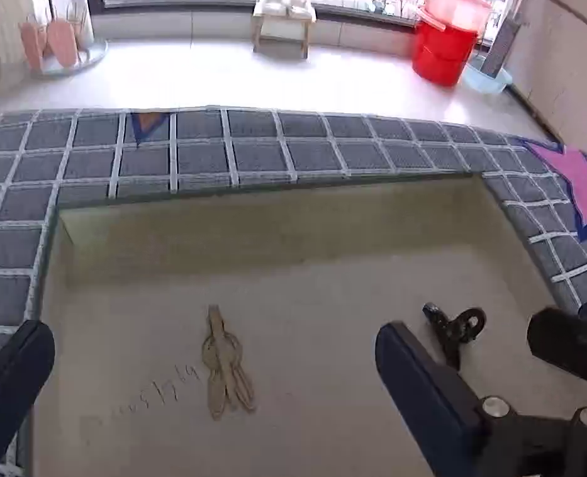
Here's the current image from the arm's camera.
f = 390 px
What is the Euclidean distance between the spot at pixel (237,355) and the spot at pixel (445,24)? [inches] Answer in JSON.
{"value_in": 70.9}
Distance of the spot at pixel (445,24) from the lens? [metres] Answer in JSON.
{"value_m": 1.478}
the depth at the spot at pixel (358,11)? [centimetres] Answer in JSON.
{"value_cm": 169.4}
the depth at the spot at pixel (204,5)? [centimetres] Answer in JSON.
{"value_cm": 155.7}
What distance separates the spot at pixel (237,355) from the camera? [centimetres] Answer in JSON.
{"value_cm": 18.5}
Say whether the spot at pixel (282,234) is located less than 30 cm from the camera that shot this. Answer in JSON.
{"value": true}
